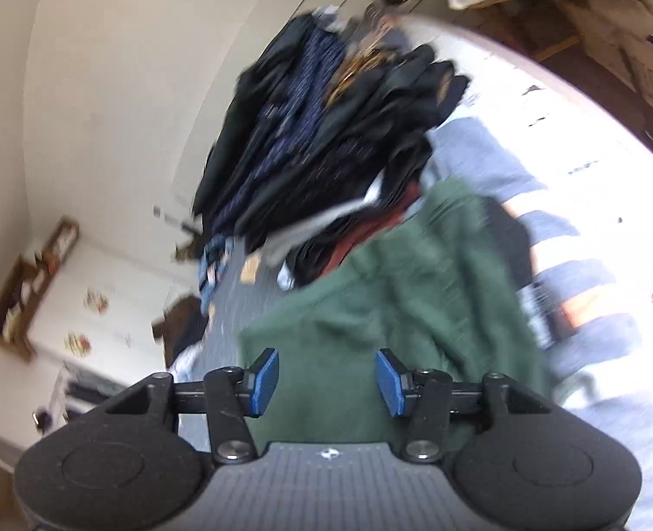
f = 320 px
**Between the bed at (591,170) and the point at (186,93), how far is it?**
196.3 centimetres

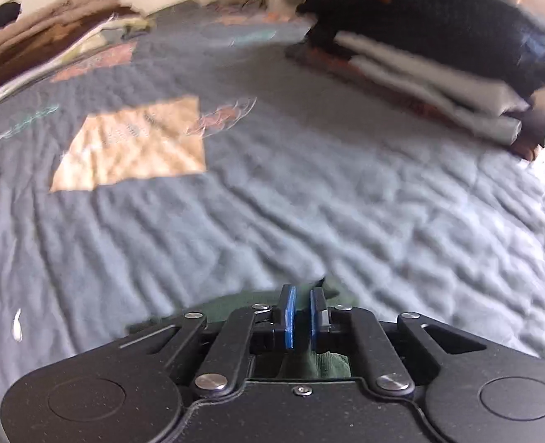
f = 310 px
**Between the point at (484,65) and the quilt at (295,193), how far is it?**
30.9 centimetres

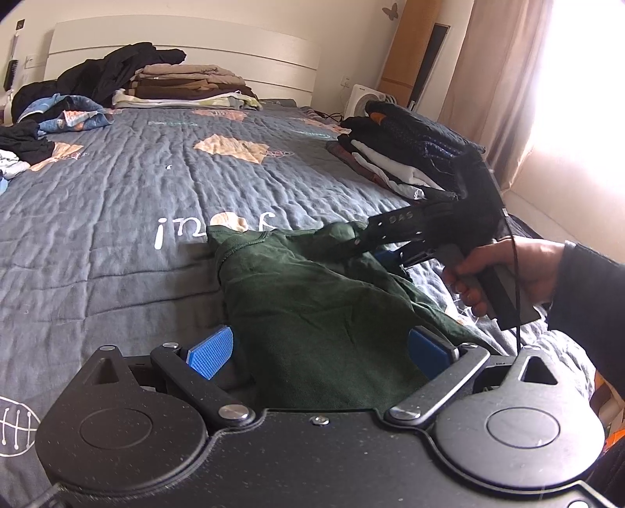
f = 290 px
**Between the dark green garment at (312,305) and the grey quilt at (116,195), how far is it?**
38.1 centimetres

